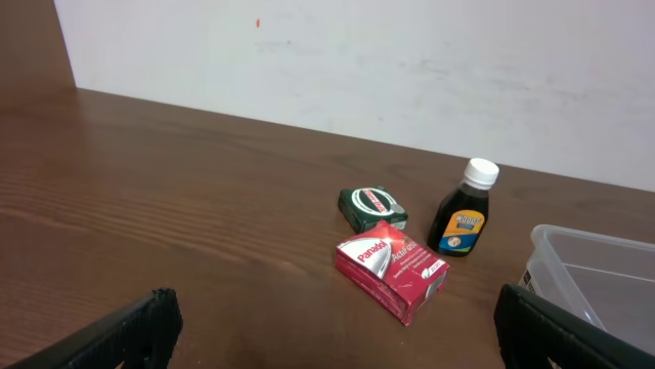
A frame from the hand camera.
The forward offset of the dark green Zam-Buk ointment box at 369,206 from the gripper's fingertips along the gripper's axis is 26.8 centimeters.
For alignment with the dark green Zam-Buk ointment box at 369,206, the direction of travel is right.
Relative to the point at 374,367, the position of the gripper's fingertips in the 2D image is higher.
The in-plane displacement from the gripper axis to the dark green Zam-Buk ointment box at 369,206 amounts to 4.6 centimeters to the right and 12.1 centimeters down.
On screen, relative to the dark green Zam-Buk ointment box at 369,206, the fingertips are lower.
